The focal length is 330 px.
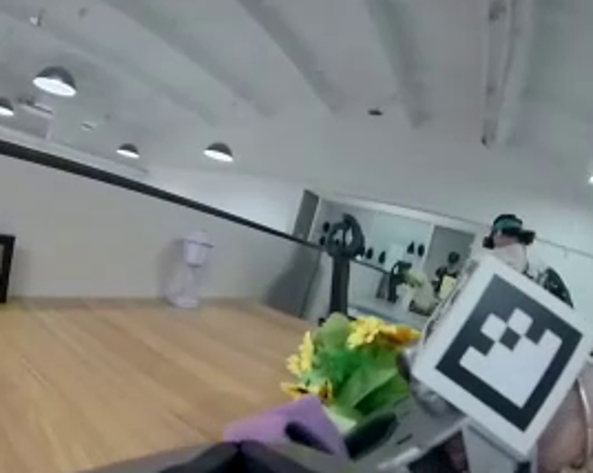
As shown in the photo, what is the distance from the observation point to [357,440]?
18.6 centimetres

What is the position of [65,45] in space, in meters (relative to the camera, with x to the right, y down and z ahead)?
(-3.166, -2.899, 3.798)

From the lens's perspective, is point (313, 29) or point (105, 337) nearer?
point (105, 337)

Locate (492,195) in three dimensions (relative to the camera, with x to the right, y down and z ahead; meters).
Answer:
(2.935, -0.652, 4.814)

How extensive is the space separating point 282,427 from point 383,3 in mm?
3963

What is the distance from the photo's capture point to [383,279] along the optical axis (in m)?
3.019

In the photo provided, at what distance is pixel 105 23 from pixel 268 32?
85.16 inches

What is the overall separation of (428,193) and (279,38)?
122.64 inches

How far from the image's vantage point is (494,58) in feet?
9.871

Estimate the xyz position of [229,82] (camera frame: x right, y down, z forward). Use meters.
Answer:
(-0.990, -2.437, 4.980)

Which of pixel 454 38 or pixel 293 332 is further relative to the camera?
pixel 454 38

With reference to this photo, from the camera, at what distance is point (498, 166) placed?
4.794m

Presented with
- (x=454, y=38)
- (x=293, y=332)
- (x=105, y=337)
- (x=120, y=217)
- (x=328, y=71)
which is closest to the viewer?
(x=105, y=337)

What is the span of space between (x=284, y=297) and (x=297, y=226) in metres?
4.741

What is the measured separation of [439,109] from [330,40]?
1.858m

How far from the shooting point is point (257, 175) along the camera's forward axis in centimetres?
616.9

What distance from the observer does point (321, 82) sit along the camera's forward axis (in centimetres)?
486.3

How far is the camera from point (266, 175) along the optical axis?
612.6 centimetres

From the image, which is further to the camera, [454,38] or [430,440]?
[454,38]

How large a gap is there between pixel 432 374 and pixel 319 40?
15.031 feet

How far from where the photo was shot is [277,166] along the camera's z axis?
6.072m

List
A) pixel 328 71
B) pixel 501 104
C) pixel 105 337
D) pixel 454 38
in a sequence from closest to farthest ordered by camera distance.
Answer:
1. pixel 105 337
2. pixel 454 38
3. pixel 501 104
4. pixel 328 71

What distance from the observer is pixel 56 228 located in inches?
19.29
